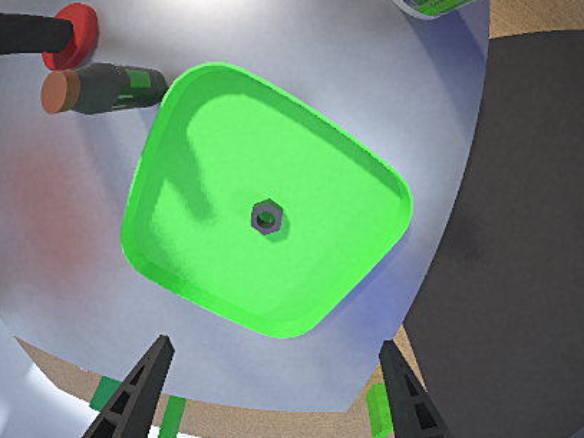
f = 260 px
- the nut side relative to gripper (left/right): left
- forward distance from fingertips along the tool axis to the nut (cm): 19
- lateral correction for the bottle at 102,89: left
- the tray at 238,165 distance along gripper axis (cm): 19
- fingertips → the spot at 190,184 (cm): 22
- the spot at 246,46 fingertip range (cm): 25
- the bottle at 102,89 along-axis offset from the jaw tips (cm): 9
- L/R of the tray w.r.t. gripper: left
